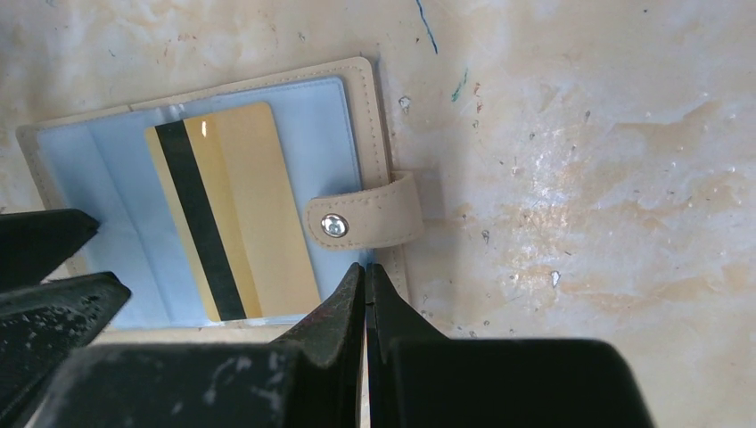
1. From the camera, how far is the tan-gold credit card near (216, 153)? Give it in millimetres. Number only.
147
